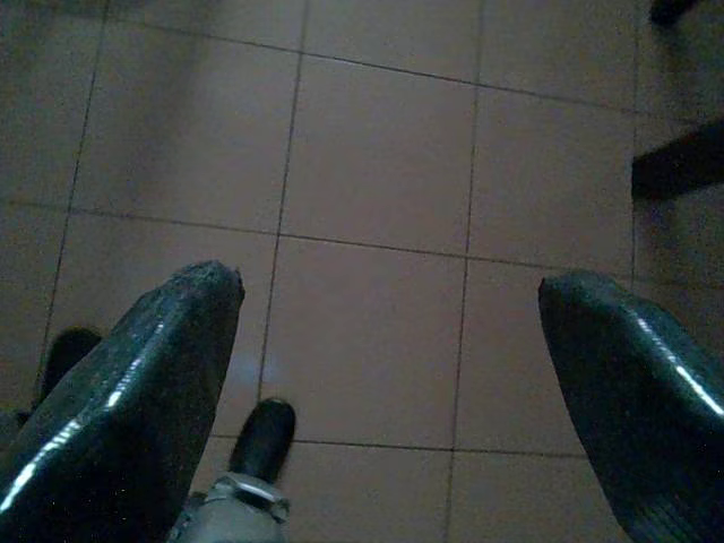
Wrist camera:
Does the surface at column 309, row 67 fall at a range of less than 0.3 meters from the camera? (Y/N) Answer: N
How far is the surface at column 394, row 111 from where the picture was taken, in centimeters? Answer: 72.9 centimeters
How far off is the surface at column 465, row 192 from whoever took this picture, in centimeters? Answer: 74.0 centimeters
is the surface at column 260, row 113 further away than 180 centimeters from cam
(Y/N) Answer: N
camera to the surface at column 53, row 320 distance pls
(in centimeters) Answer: 62.5 centimeters
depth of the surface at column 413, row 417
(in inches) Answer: 27.2 inches
